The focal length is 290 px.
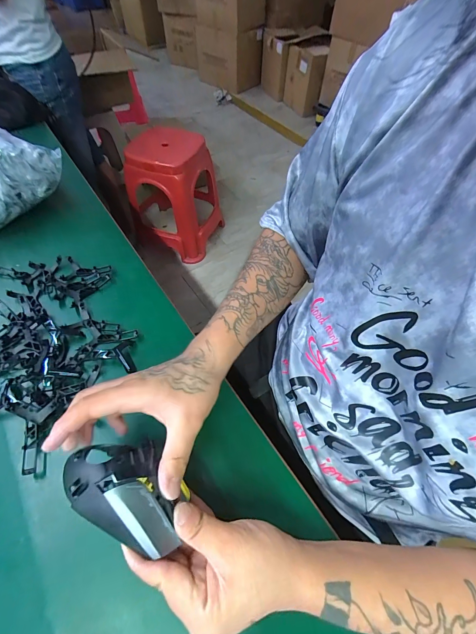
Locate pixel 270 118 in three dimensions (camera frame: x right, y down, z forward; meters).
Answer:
(0.239, -1.473, 2.154)

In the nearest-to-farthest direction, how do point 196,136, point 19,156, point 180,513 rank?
1. point 180,513
2. point 19,156
3. point 196,136

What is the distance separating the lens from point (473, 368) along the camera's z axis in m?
0.20

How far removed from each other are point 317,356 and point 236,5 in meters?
2.38

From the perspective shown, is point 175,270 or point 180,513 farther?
point 175,270

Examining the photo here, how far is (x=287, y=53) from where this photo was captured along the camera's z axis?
1.77 meters

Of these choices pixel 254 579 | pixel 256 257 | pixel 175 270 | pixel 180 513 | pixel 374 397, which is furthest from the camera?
pixel 175 270

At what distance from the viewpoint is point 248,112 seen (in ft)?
7.15

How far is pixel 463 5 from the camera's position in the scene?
0.585 ft

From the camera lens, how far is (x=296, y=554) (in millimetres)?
246

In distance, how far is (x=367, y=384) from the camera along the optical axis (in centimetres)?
29.5

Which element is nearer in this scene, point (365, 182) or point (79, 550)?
point (365, 182)

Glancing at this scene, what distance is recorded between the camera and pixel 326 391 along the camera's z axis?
33.6cm

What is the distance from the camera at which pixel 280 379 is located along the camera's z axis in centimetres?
41.6

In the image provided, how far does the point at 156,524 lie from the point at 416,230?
0.30 meters

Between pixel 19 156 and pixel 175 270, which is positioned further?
pixel 175 270

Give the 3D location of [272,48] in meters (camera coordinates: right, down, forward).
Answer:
(0.239, -1.883, 2.036)

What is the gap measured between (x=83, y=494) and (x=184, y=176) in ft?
3.94

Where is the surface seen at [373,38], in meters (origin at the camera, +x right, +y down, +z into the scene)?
(0.716, -1.478, 1.543)

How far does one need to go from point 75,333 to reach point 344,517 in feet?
1.47

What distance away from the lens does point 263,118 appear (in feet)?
7.11

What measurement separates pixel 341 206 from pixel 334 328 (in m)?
0.12

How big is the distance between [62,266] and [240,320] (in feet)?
1.11
